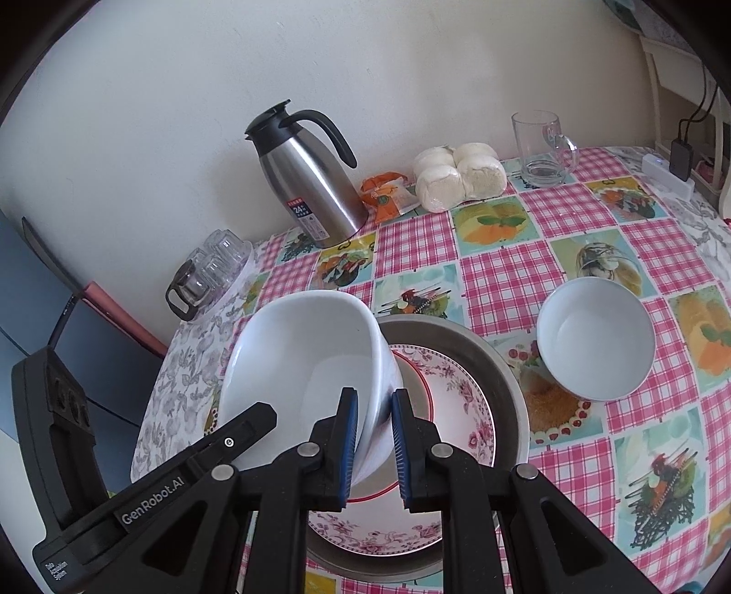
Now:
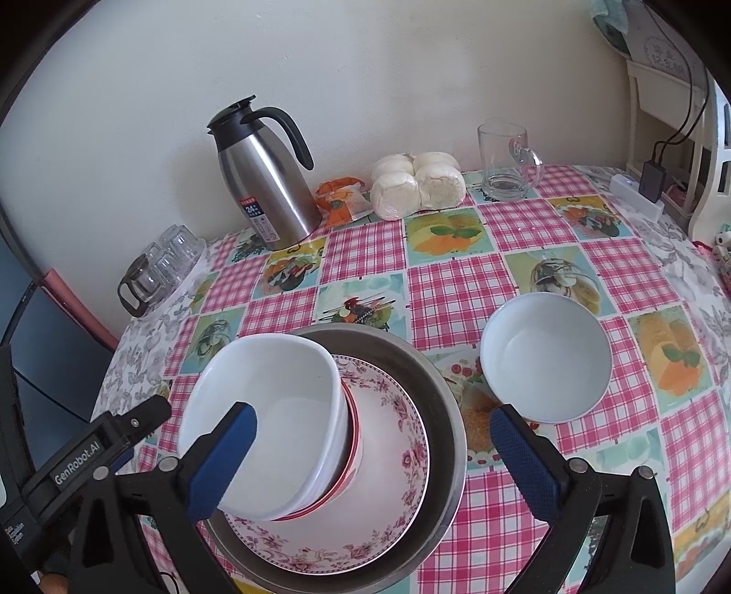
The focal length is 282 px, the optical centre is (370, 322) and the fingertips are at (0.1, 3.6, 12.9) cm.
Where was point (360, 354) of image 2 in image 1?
[424, 343]
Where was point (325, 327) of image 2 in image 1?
[386, 320]
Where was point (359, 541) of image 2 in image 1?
[427, 521]
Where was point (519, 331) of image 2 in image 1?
[569, 315]
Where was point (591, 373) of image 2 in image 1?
[637, 354]
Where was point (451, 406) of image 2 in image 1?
[513, 388]
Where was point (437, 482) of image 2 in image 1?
[502, 460]
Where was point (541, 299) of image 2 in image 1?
[588, 283]
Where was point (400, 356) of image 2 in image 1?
[462, 342]
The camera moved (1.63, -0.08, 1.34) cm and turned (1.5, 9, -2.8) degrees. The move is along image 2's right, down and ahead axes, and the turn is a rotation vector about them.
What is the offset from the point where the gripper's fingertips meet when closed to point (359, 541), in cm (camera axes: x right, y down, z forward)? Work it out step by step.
Same point in image 1: (427, 521)
Lens distortion: too large to triangulate
Depth ≈ 15.1 cm
Right of the camera ≈ -0.8 cm
Down from the camera ≈ 15.1 cm
Offset = (right, down, depth) - fingertips = (-0.8, 15.1, 15.1) - (0.1, 3.6, 12.9) = (-0.9, 11.5, 2.2) cm
Between the fingers? no
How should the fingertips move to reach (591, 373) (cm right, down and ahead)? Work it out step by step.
Same point in image 1: (637, 354)
Lens distortion: too large to triangulate
Depth ≈ 16.8 cm
Right of the camera ≈ 17.4 cm
Down from the camera ≈ 4.1 cm
Offset = (right, down, depth) - fingertips = (17.4, 4.1, 16.8) - (0.1, 3.6, 12.9) = (17.3, 0.5, 3.9) cm
Between the fingers? no
